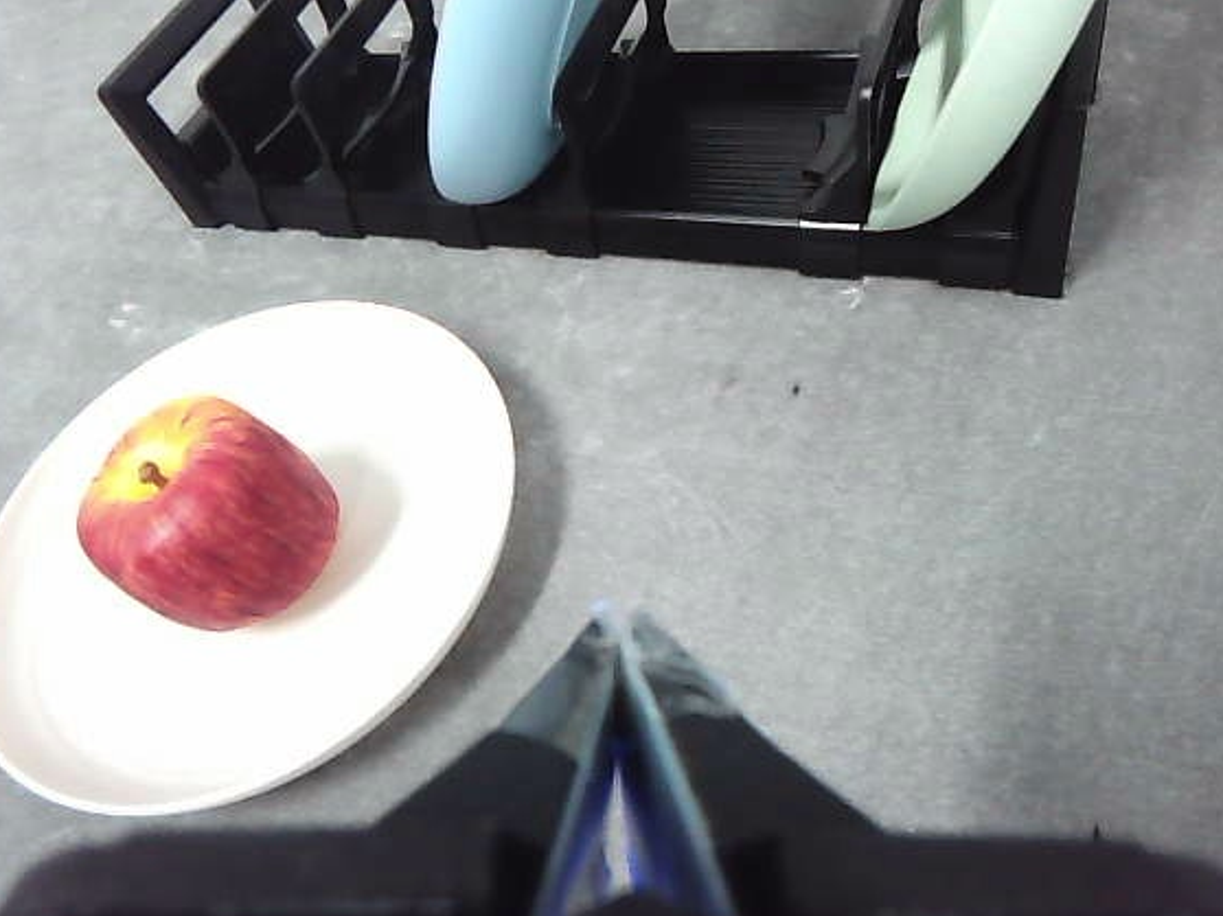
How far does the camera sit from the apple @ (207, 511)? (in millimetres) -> about 290 millimetres
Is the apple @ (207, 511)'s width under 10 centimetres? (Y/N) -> Y
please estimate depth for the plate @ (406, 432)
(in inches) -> about 14.5 inches
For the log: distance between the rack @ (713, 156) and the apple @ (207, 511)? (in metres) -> about 0.255 metres
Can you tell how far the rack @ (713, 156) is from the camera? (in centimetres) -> about 42.5 centimetres
